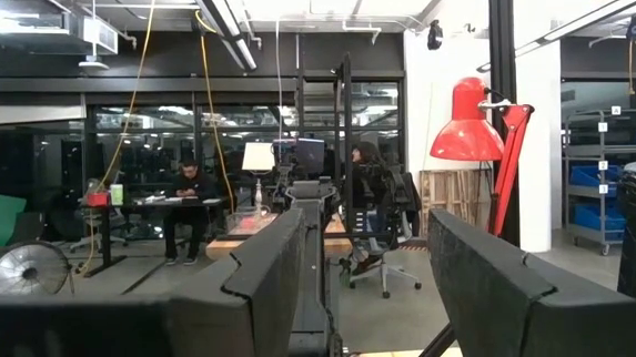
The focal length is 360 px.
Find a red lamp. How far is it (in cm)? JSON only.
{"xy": [467, 141], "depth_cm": 57.7}
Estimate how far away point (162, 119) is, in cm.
495.2
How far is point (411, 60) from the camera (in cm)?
513.3
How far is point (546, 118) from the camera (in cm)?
437.5
